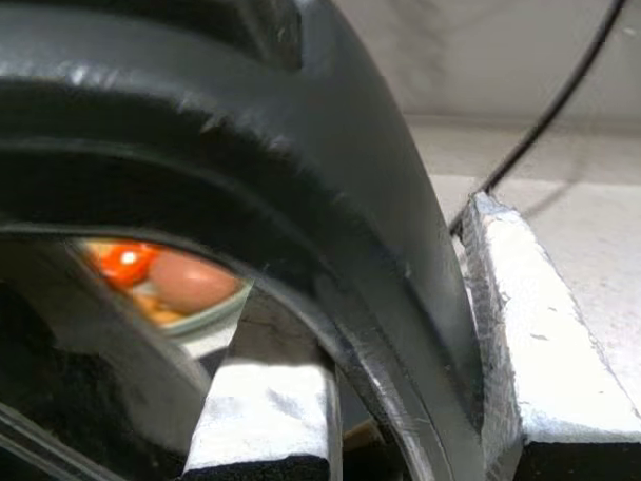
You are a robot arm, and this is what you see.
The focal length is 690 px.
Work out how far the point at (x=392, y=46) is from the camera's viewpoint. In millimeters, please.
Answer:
452 mm
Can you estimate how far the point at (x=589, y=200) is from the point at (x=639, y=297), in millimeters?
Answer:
88 mm
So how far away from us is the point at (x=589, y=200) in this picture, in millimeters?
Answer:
509 mm
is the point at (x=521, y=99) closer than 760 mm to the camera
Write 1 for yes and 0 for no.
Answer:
1
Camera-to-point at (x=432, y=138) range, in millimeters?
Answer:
498 mm
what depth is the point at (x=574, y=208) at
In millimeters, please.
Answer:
509 mm
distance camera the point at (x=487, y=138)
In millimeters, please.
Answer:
489 mm
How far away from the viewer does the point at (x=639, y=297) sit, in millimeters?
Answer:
455 mm
